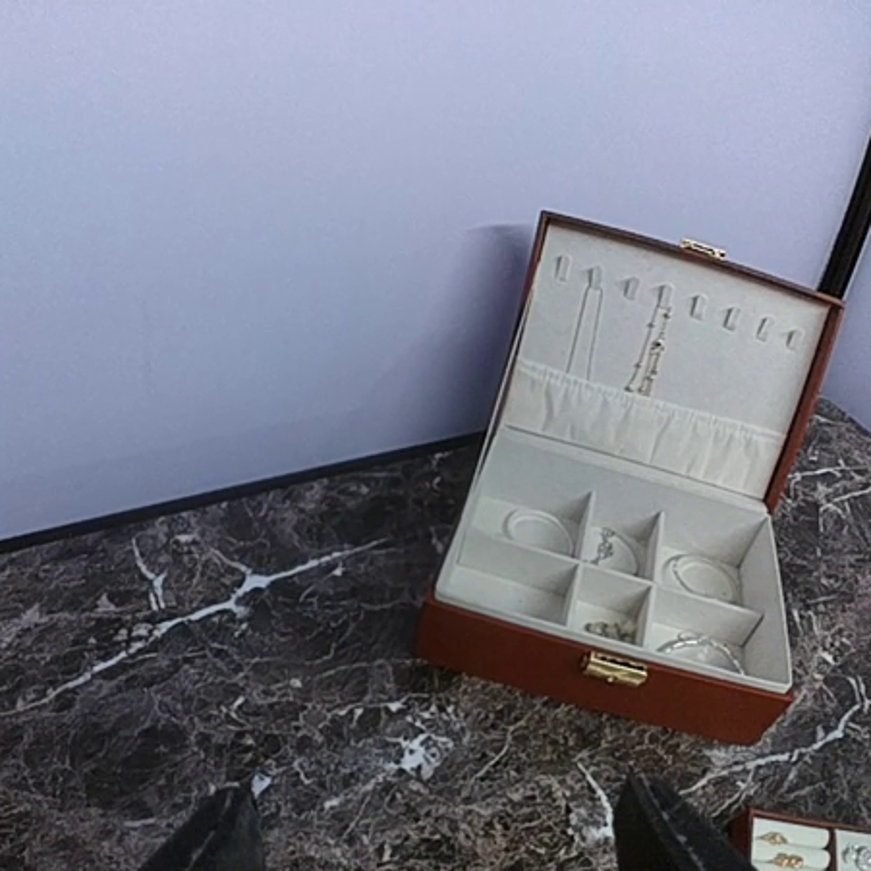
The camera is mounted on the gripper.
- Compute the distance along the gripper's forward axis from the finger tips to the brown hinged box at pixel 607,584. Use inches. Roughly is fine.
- Roughly 12 in
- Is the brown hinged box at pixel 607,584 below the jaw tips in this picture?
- No
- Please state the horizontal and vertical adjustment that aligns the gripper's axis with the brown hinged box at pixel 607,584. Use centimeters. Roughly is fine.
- Right: 12 cm, then down: 16 cm
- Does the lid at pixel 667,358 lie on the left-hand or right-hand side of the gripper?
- Right
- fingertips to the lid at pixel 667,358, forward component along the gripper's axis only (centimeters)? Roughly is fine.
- Roughly 39 cm
